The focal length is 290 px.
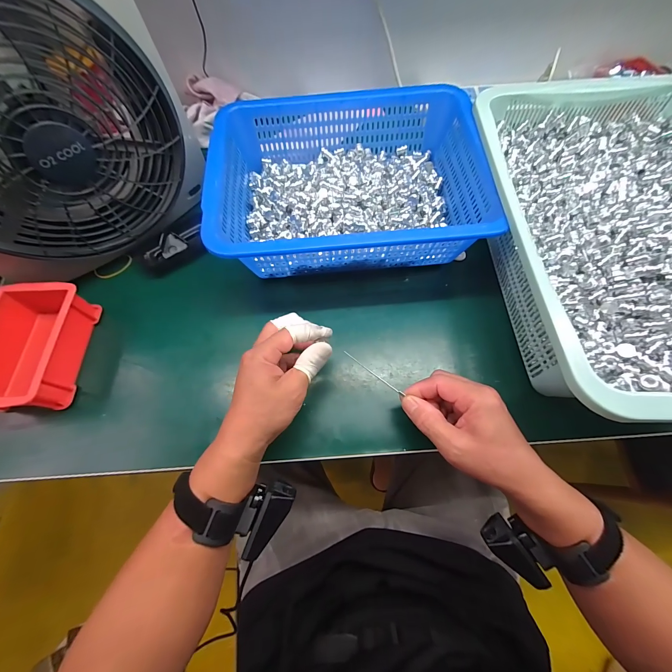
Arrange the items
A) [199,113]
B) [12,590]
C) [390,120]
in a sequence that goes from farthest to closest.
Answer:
[12,590] > [199,113] > [390,120]

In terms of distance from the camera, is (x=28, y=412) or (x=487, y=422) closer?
(x=487, y=422)

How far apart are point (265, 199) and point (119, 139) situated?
172 millimetres

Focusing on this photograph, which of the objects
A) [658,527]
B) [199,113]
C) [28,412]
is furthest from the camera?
[658,527]

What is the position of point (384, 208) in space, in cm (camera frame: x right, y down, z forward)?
(6.8, -18.1, 41.6)

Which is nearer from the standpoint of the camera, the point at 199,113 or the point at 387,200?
the point at 387,200

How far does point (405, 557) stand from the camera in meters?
0.414

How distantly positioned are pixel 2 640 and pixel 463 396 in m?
1.732

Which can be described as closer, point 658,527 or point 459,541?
point 459,541

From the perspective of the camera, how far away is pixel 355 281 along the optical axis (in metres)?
0.418

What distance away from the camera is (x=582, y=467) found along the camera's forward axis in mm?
1083

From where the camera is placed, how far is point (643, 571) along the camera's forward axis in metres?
0.242

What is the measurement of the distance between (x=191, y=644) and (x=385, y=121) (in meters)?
0.651

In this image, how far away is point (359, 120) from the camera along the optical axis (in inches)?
17.38

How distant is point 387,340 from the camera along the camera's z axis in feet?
1.247

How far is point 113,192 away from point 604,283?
579mm

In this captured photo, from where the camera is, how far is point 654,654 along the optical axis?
0.782ft

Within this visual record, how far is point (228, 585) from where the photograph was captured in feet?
1.654

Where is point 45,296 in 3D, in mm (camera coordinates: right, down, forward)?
(-402, -55, 408)

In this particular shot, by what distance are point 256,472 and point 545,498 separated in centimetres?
25.3

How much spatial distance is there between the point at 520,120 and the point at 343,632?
68.6cm

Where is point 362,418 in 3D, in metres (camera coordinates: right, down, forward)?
(0.032, 0.097, 0.347)

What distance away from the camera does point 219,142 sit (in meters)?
0.379
